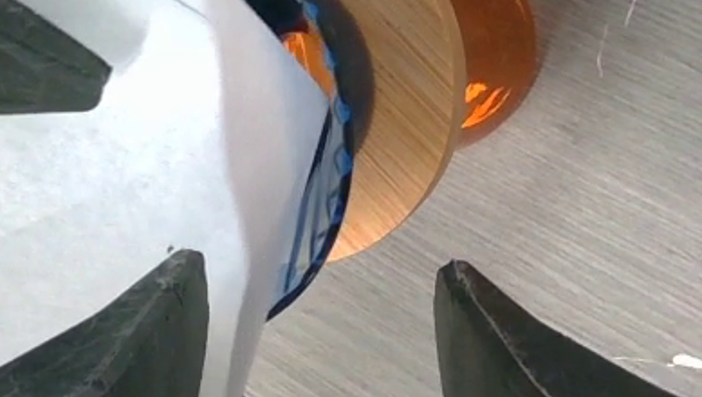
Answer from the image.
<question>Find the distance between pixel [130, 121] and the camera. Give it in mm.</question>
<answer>149 mm</answer>
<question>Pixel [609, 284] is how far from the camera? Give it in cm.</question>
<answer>32.6 cm</answer>
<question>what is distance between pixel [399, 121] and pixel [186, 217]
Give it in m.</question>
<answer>0.066 m</answer>
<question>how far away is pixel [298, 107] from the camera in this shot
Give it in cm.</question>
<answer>14.2 cm</answer>
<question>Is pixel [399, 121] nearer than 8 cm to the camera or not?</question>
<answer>no</answer>
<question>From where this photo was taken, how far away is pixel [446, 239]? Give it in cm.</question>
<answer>35.1 cm</answer>
